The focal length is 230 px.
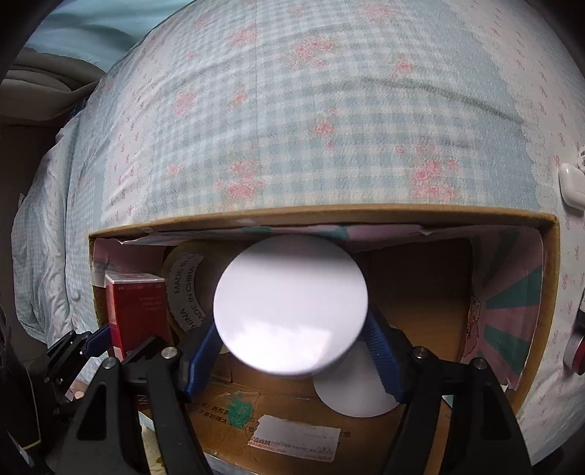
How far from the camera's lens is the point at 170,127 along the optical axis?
0.730 feet

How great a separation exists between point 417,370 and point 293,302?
60 mm

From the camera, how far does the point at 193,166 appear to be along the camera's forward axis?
0.688 ft

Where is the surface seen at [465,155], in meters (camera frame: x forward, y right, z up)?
(0.127, 0.138, 0.075)

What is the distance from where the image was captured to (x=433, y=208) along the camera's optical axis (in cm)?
6.0

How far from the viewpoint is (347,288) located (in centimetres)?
10.1

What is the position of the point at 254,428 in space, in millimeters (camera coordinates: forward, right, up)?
(135, -31, -142)

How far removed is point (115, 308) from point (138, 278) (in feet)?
0.10

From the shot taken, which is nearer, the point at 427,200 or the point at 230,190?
the point at 427,200

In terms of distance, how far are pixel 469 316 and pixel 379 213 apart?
0.440 feet

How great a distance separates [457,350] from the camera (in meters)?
0.13

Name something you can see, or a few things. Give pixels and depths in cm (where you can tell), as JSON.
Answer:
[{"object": "small rounded white case", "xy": [572, 184]}, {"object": "round green-labelled jar", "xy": [290, 305], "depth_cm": 9.7}]

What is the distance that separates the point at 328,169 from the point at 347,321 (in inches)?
4.70

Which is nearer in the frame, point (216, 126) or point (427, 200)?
point (427, 200)

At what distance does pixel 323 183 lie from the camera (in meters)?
0.17

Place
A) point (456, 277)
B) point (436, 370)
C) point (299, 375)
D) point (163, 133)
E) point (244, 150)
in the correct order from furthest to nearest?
point (163, 133) → point (244, 150) → point (456, 277) → point (299, 375) → point (436, 370)

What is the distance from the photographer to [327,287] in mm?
101

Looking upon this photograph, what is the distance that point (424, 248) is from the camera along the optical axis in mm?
141
